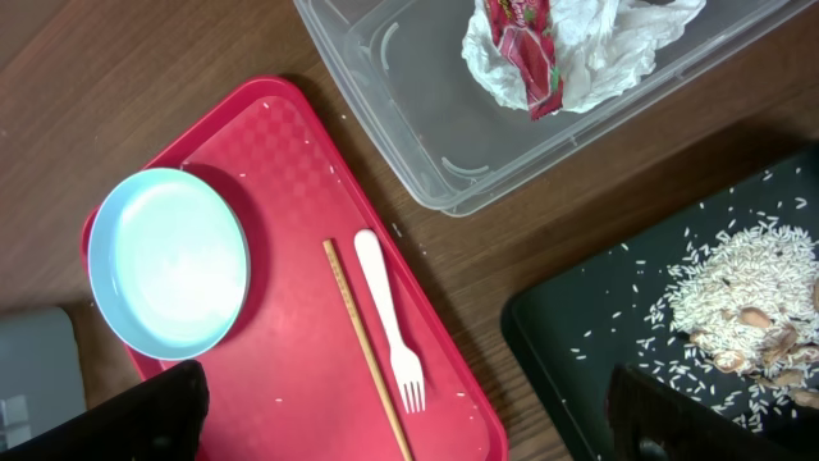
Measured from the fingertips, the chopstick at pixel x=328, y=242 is 28.7 centimeters away.
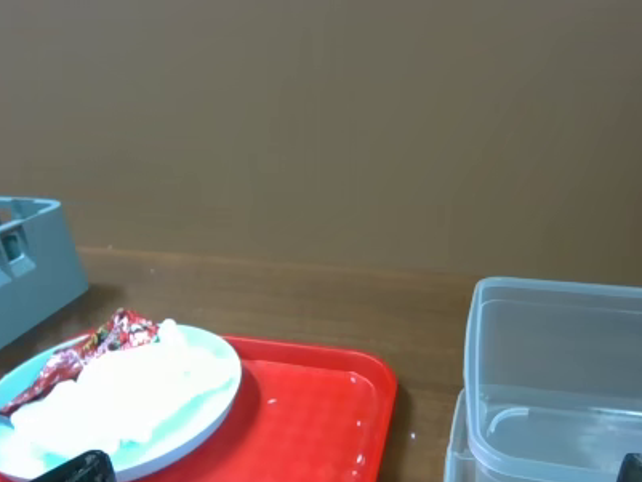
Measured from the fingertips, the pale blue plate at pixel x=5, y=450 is 35.5 centimeters away.
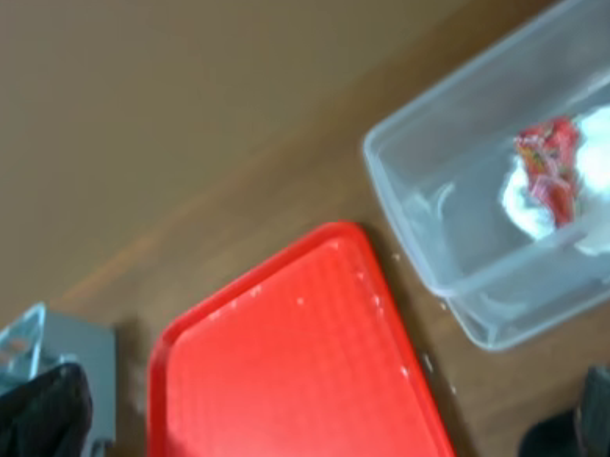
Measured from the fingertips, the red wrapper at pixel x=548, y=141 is 40.0 centimeters away.
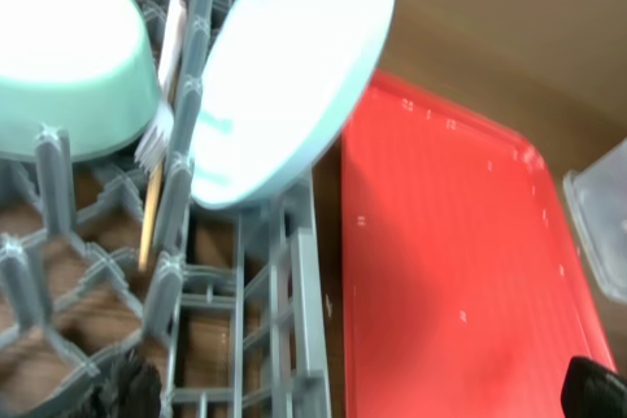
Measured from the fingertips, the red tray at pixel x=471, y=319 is 29.5 centimeters away.
